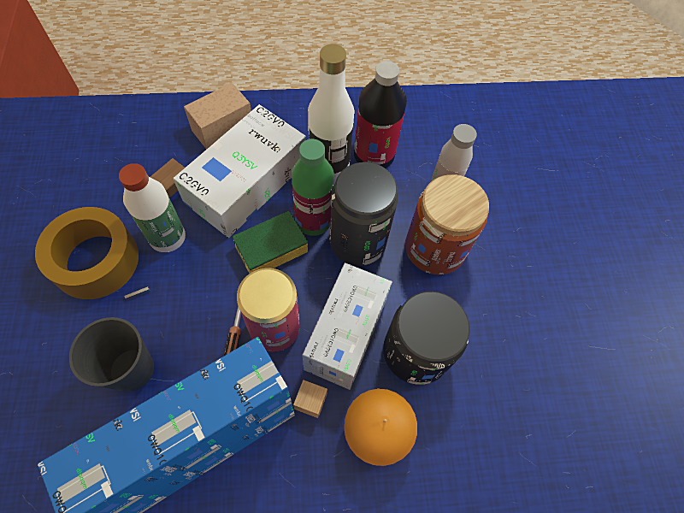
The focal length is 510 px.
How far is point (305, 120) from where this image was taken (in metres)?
0.827

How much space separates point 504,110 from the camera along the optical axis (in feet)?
2.801

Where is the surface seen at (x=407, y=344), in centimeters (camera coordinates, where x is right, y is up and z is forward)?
(7.1, -9.6, 55.6)

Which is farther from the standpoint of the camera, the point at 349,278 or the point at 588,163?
the point at 588,163

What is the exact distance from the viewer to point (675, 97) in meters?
0.884

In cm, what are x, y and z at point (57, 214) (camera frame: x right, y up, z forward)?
(-40.8, 6.1, 73.3)

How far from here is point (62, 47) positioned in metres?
2.119

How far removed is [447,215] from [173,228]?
0.357 meters

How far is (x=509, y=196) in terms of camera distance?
0.779 metres

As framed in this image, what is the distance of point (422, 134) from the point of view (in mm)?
824

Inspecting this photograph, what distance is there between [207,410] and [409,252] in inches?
14.15

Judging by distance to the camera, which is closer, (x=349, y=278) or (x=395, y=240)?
(x=349, y=278)

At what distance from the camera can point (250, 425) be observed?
521mm

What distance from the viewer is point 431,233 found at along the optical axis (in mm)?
625

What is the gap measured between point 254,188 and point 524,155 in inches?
17.03

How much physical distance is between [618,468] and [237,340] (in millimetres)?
490

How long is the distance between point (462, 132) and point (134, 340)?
19.09 inches

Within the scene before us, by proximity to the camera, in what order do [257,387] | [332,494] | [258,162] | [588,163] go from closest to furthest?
[257,387] < [332,494] < [258,162] < [588,163]

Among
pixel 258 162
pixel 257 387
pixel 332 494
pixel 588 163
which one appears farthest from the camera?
pixel 588 163

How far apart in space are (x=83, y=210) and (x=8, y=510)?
1.192 feet

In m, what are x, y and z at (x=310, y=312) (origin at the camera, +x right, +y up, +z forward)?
(-0.042, -0.075, 0.684)

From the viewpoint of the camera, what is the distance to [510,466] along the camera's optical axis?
0.610m
